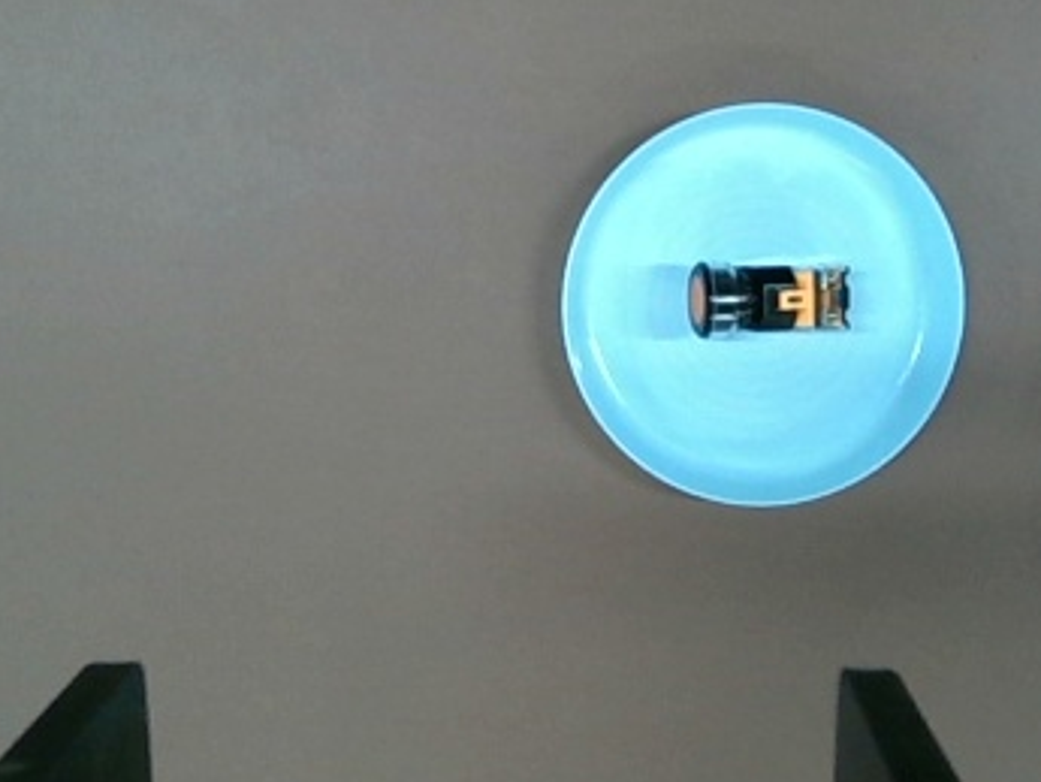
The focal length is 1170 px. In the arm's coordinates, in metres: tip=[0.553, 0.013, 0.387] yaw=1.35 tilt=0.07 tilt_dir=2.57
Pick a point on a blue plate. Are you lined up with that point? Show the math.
Blue plate: at (752, 415)
Going straight down, the gripper lands at: (525, 406)
Error right in the picture ≈ 0.108 m
Error up in the picture ≈ -0.006 m
Picture right, in the arm's axes = (cos(yaw), sin(yaw)) = (cos(1.35), sin(1.35)) = (0.219, 0.976)
Picture up, in the arm's axes = (-sin(yaw), cos(yaw)) = (-0.976, 0.219)
Move = error right · picture right + error up · picture up = 0.108 · (0.219, 0.976) + (-0.006) · (-0.976, 0.219) = (0.030, 0.104) m
New position = tip + move = (0.553, 0.013) + (0.030, 0.104) = (0.583, 0.117) m
Distance to move = √(0.030² + 0.104²) = 0.108 m
Lined up (within 0.02 m)? 0.108 ≥ 0.02, so no
